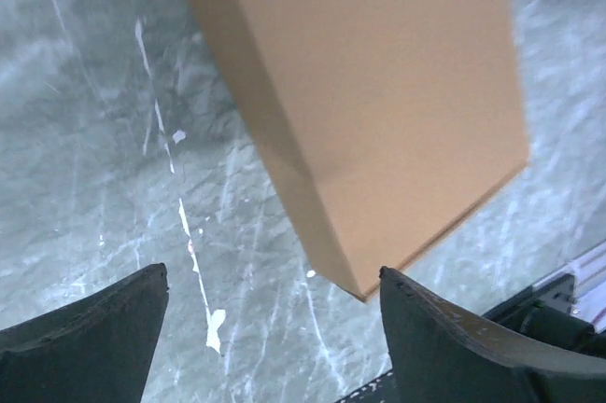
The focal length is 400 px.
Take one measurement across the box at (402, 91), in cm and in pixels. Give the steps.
Physical size ≈ 18.8 cm
Opposite edges: (262, 157), (513, 40)
Size in the image = √((513 - 262)² + (157 - 40)²) = 277 px
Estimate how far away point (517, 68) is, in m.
0.281
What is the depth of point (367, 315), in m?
0.355
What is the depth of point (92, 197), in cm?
22.2
